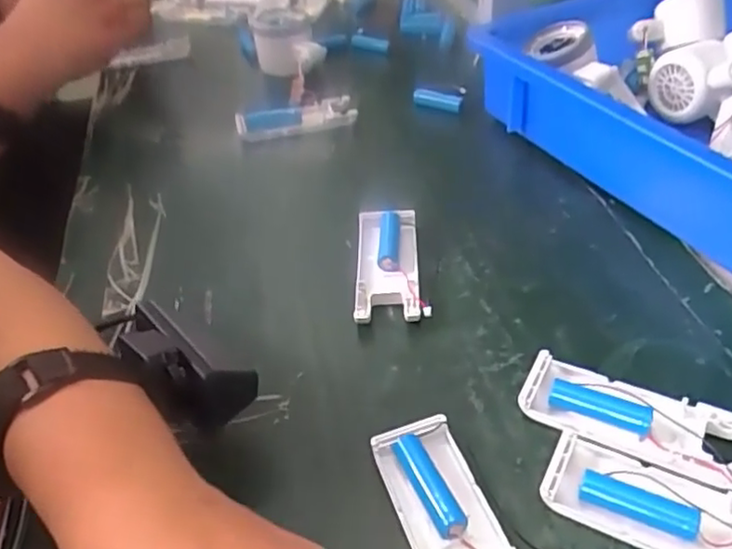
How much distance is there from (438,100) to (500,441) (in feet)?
1.136

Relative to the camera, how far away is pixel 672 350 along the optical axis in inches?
13.74

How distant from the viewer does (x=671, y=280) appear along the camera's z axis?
0.385 metres

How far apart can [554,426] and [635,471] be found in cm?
4.2

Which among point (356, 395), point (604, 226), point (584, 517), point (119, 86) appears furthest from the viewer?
point (119, 86)

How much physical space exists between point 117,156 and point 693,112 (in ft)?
1.564

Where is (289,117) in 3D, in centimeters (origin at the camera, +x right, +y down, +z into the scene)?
(-6.9, -14.2, 58.0)

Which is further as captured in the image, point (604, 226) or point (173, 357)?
point (604, 226)

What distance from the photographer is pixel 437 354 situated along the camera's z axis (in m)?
0.360

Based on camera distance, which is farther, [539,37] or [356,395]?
[539,37]

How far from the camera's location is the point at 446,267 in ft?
1.361

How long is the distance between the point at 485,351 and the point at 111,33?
0.455m

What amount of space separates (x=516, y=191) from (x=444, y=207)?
5.5cm

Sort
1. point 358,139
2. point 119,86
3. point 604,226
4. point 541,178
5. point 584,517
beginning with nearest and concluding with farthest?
point 584,517 < point 604,226 < point 541,178 < point 358,139 < point 119,86

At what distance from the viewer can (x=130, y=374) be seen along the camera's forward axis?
0.275 metres

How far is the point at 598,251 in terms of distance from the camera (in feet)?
1.326

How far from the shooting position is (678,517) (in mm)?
265

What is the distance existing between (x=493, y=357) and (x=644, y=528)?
0.384 ft

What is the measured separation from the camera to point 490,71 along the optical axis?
491mm

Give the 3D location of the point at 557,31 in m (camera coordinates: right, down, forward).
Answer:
(0.153, -0.194, 0.502)

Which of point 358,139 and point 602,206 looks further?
point 358,139

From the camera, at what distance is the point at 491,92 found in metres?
0.521

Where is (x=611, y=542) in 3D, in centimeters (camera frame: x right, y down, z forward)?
(10.7, 11.7, 27.2)
